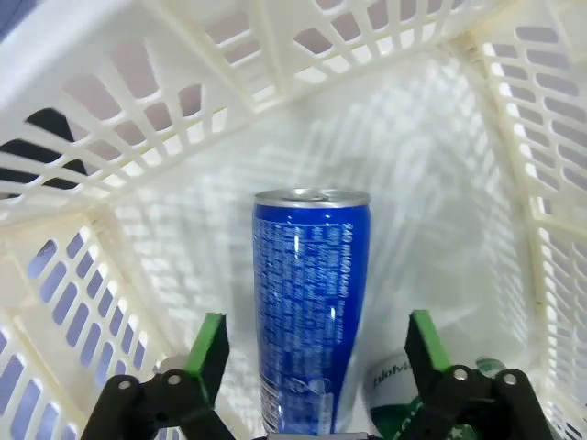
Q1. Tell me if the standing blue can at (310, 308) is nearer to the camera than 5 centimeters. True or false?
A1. false

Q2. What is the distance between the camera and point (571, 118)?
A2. 9.8 centimeters

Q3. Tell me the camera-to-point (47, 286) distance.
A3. 11.3 centimeters

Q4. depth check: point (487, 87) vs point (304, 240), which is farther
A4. point (487, 87)

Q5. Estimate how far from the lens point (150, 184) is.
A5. 16.8 centimeters

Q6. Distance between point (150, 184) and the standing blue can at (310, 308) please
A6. 10.8 centimeters

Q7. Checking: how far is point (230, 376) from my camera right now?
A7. 19.3 centimeters

